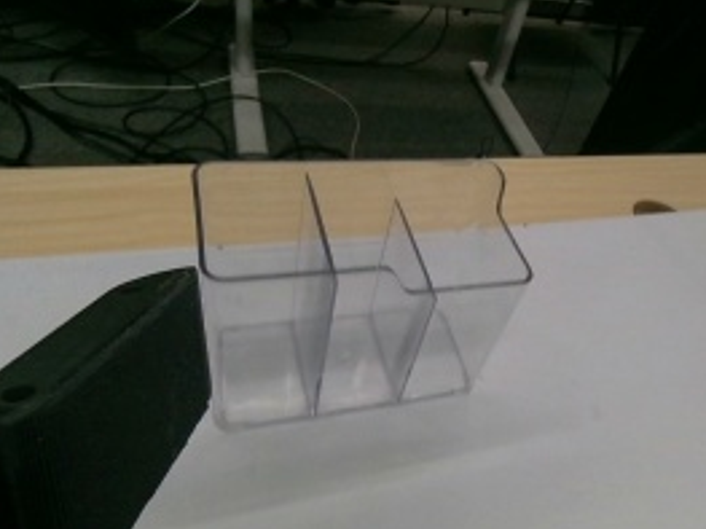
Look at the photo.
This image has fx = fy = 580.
<question>At what distance from the camera does the spot at pixel 546,6 appear?
(a) 204 cm
(b) 102 cm</question>
<answer>a</answer>
<question>At what distance from the camera does the spot at pixel 127,38 appear?
(a) 266 cm
(b) 163 cm</question>
<answer>b</answer>
<question>At what distance from the camera does the spot at pixel 291,315 appear?
(a) 47 cm
(b) 10 cm
(c) 22 cm
(d) 5 cm</question>
<answer>c</answer>
<question>At what distance from the camera does the spot at pixel 248,68 appear?
(a) 158 cm
(b) 76 cm</question>
<answer>a</answer>
